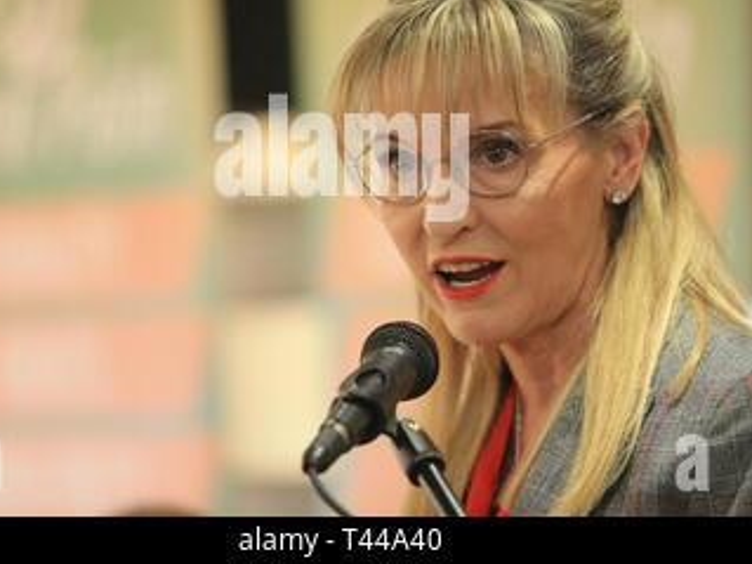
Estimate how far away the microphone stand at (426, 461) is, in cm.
414.2
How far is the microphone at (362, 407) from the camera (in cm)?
413.1
